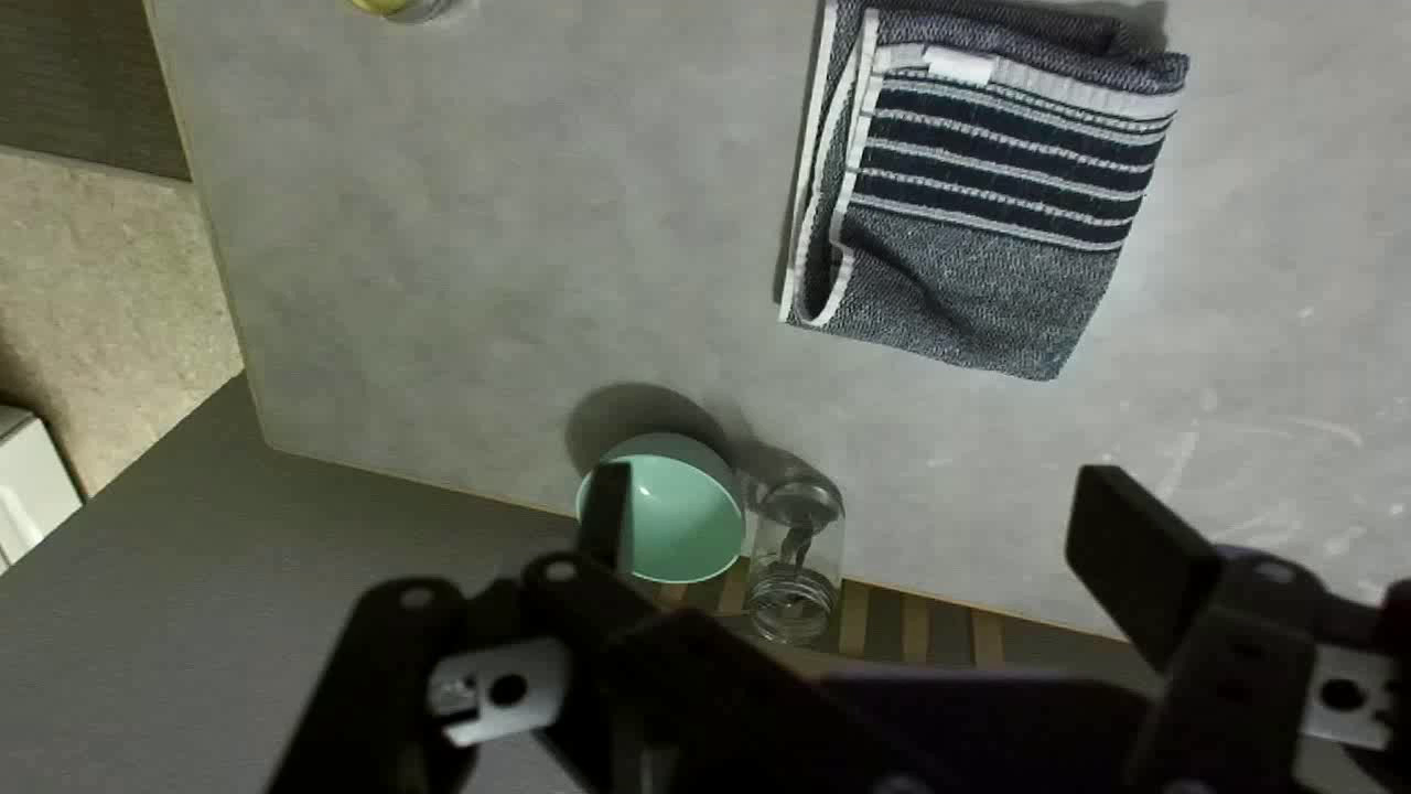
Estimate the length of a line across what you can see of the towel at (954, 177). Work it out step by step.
Real span: about 21.5 cm
Endpoints: (803, 151), (1137, 210)
Span in pixels = sqrt((1137 - 803)^2 + (210 - 151)^2) = 339 px
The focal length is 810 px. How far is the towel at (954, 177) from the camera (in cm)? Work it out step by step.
Distance from the camera = focal length * real span / span in pixels = 810 * 21.5 / 339 = 51.4 cm
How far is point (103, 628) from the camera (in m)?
0.774
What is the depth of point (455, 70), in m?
0.588
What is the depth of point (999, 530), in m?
0.736
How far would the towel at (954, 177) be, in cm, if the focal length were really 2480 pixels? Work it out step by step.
Distance from the camera = focal length * real span / span in pixels = 2480 * 21.5 / 339 = 157.3 cm
